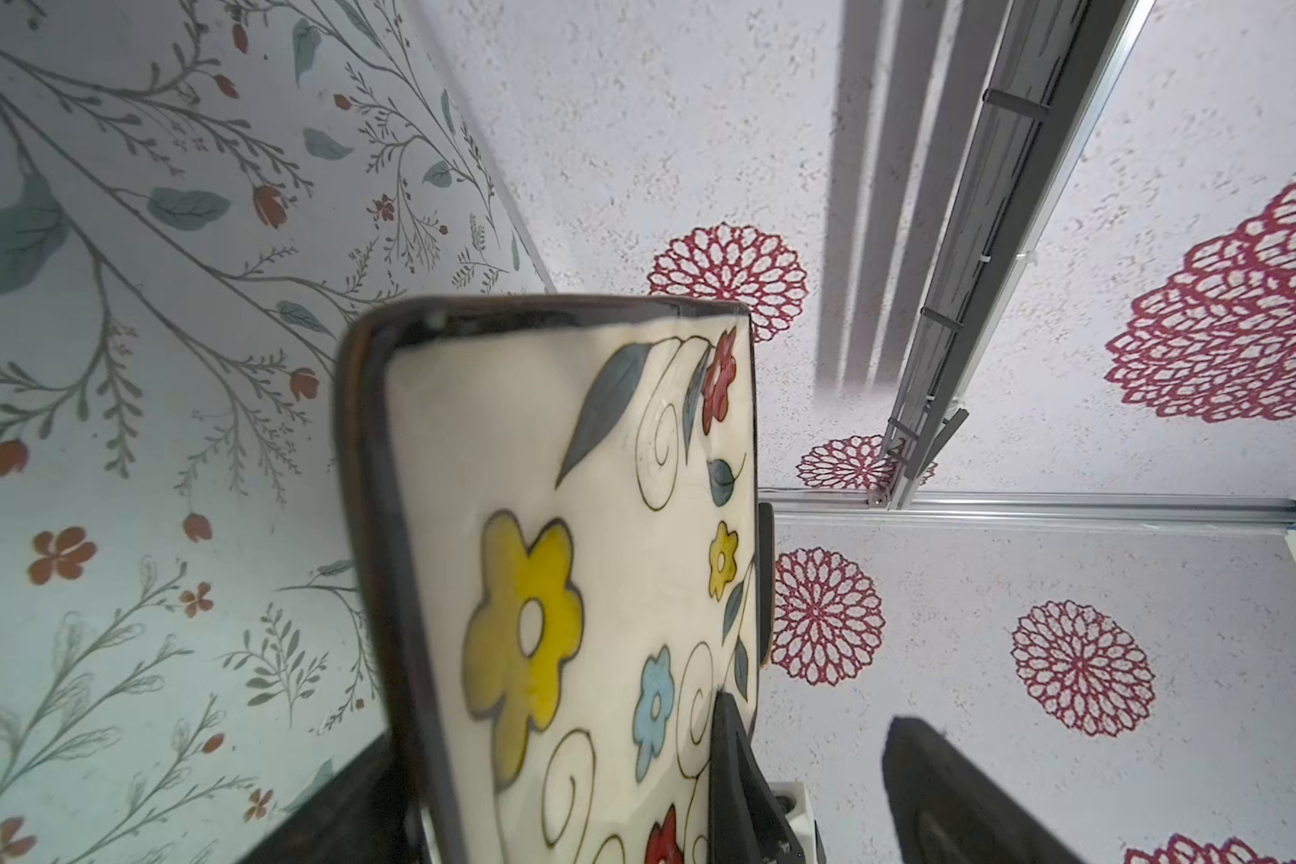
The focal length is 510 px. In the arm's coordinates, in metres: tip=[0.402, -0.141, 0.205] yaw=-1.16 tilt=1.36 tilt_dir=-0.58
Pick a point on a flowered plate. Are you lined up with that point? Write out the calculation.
Flowered plate: pixel (604, 555)
Going straight down, the gripper lands at: (550, 739)
Offset right in the image ≈ 0.018 m
Offset up in the image ≈ 0.031 m
Image right, in the arm's axes = (cos(yaw), sin(yaw)) = (cos(-1.16), sin(-1.16)) = (0.399, -0.917)
Image up, in the arm's axes = (-sin(yaw), cos(yaw)) = (0.917, 0.399)
Move = offset right * image right + offset up * image up = 0.018 * (0.399, -0.917) + 0.031 * (0.917, 0.399) = (0.036, -0.004) m
New position = tip + move = (0.402, -0.141) + (0.036, -0.004) = (0.438, -0.145) m
Length of the move = sqrt(0.036^2 + (-0.004)^2) = 0.036 m
Lined up (within 0.02 m)? 0.036 >= 0.02, so no
